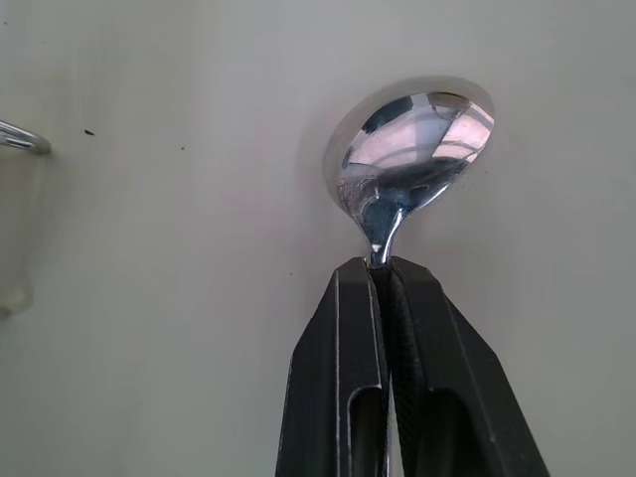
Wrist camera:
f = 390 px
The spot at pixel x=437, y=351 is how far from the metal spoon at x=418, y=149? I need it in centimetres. I'd say 5.2 centimetres.
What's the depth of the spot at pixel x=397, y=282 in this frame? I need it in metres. 0.079 metres.
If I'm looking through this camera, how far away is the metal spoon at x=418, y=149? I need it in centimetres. Roughly 9.6 centimetres from the viewpoint.
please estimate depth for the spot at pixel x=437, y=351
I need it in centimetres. About 6.3 centimetres.
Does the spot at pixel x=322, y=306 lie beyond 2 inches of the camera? yes
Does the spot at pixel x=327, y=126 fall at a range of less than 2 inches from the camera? no
